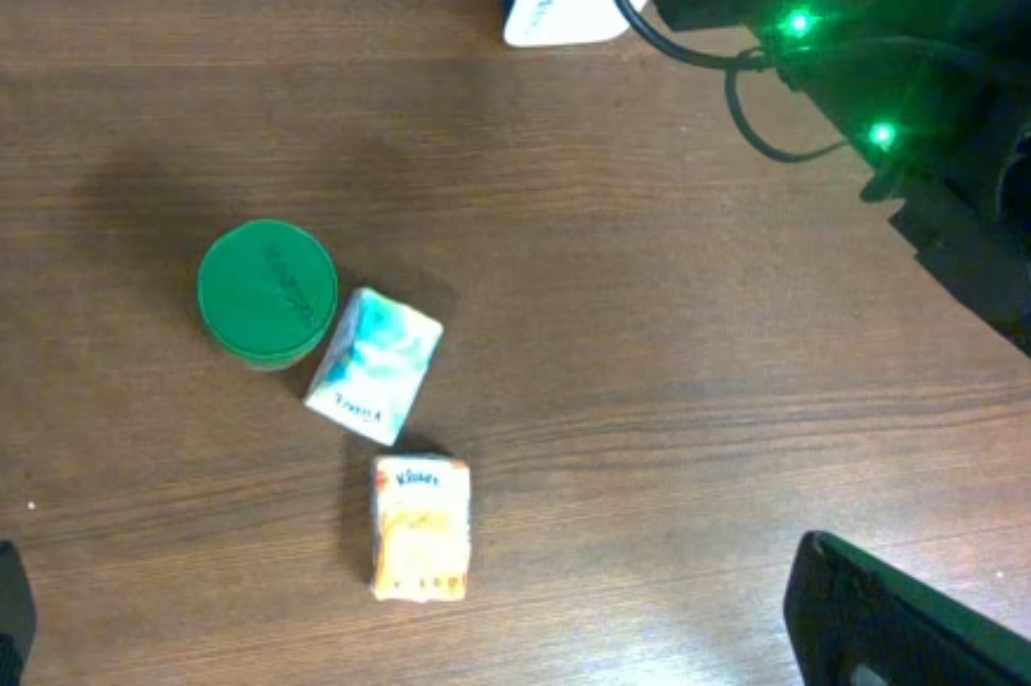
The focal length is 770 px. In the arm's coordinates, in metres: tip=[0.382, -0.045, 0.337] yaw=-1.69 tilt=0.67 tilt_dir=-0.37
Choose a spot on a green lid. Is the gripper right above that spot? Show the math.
Green lid: pixel (267, 284)
Where the gripper would land: (295, 484)
Gap right in the picture ≈ -0.020 m
Gap up in the picture ≈ 0.096 m
Picture right, in the arm's axes = (cos(yaw), sin(yaw)) = (cos(-1.69), sin(-1.69)) = (-0.119, -0.993)
Picture up, in the arm's axes = (-sin(yaw), cos(yaw)) = (0.993, -0.119)
Move = gap right × picture right + gap up × picture up = -0.020 × (-0.119, -0.993) + 0.096 × (0.993, -0.119) = (0.098, 0.008) m
Goal = tip + move = (0.382, -0.045) + (0.098, 0.008) = (0.480, -0.037) m
Length of the move = √(0.098² + 0.008²) = 0.098 m
Lined up (within 0.02 m)? 0.098 ≥ 0.02, so no
